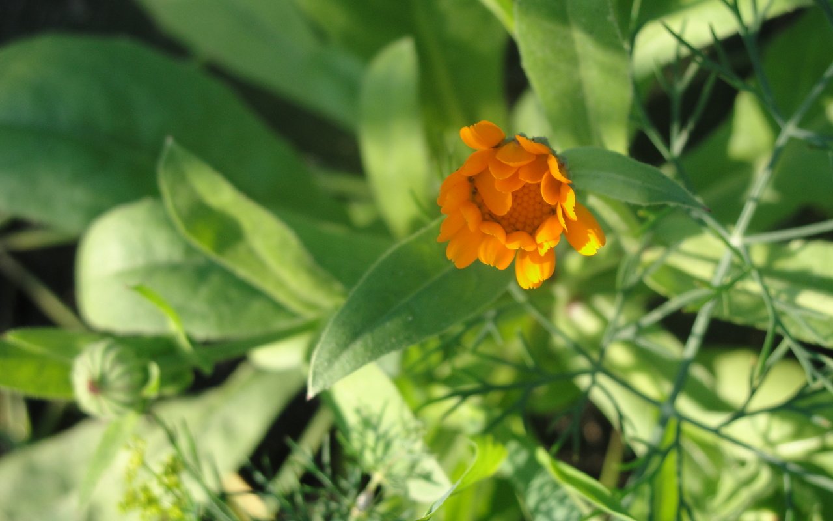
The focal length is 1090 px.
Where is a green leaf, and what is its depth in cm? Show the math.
Location: (169, 276)
Edges: (79, 247), (296, 323)
Size in the image = √((296 − 79)² + (323 − 247)²) = 230 px
Physical size ≈ 6.6 cm
Distance = focal length × physical size / size in the image = 1090 × 6.6 / 230 = 31.3 cm
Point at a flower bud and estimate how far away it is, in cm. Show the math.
Location: (109, 380)
Edges: (76, 357), (144, 402)
Size in the image = √((144 − 76)² + (402 − 357)²) = 82 px
Physical size ≈ 2.0 cm
Distance = focal length × physical size / size in the image = 1090 × 2.0 / 82 = 26.6 cm
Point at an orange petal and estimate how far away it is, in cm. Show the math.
Location: (585, 232)
Edges: (579, 202), (589, 254)
Size in the image = √((589 − 579)² + (254 − 202)²) = 53 px
Physical size ≈ 1.0 cm
Distance = focal length × physical size / size in the image = 1090 × 1.0 / 53 = 20.6 cm
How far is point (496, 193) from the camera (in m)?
0.223
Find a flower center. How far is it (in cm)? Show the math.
Location: (520, 210)
Edges: (483, 216), (555, 207)
Size in the image = √((555 − 483)² + (216 − 207)²) = 73 px
Physical size ≈ 1.5 cm
Distance = focal length × physical size / size in the image = 1090 × 1.5 / 73 = 22.4 cm
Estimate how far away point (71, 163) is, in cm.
34.2
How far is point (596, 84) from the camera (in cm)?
24.8
